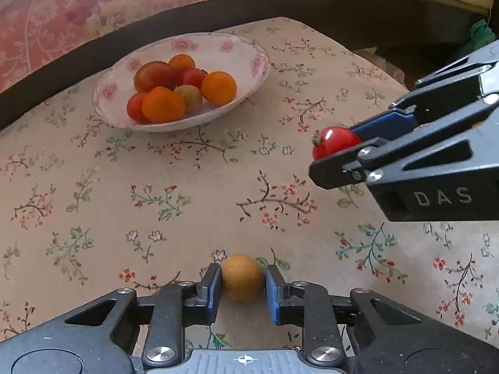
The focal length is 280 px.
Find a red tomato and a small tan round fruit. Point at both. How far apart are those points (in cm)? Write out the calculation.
Red tomato: pixel (330, 140), depth ≈ 15.2 cm
Small tan round fruit: pixel (242, 274), depth ≈ 14.3 cm
Gap across the image ≈ 8.8 cm
Depth gap = 15.2 − 14.3 = 0.9 cm
Total distance = √(gap across the image² + depth gap²) = √(8.8² + 0.9²) = 8.8 cm
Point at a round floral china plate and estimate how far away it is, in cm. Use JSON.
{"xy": [238, 56], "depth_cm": 28.6}
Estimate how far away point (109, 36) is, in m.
0.30
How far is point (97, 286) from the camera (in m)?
0.17
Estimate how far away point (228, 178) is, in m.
0.22
